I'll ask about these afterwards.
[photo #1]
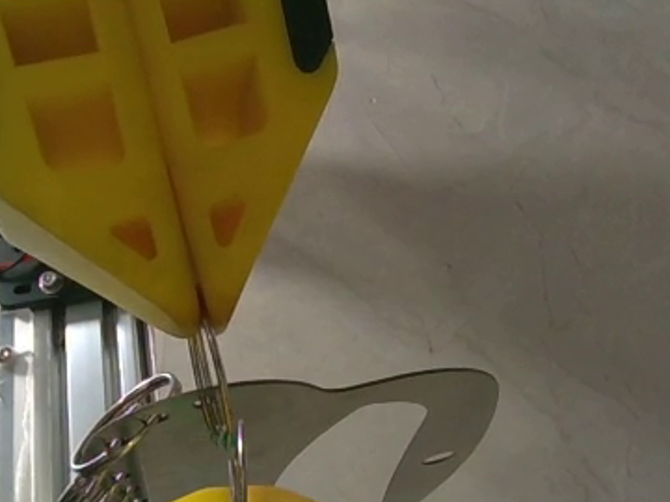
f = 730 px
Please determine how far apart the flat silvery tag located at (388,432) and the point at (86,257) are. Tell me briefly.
That's roughly 312 millimeters.
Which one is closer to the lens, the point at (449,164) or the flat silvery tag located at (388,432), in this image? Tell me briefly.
The closer one is the flat silvery tag located at (388,432).
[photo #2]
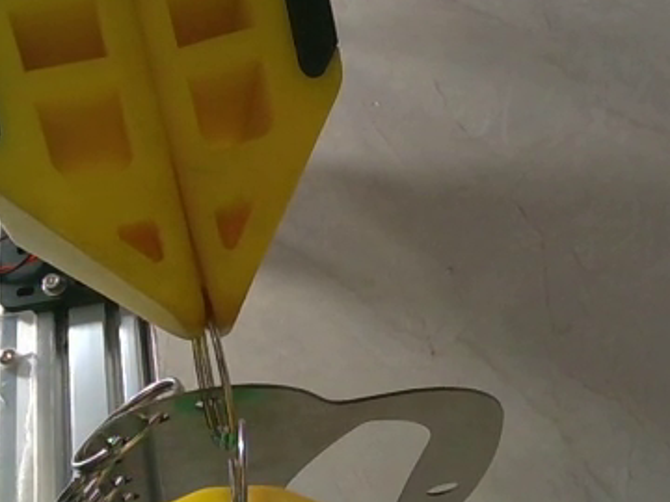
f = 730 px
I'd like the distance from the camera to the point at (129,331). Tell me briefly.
Approximately 404 millimeters.
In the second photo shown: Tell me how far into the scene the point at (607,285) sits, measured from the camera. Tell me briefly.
Close to 432 millimeters.
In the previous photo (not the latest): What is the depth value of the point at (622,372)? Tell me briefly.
Close to 401 millimeters.
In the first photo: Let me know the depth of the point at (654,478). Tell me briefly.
Roughly 372 millimeters from the viewpoint.
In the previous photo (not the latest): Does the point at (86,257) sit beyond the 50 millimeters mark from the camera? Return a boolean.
True
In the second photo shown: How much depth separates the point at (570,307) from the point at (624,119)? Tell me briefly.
Estimated 77 millimeters.
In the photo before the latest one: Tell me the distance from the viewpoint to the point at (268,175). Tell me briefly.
Its depth is about 93 millimeters.
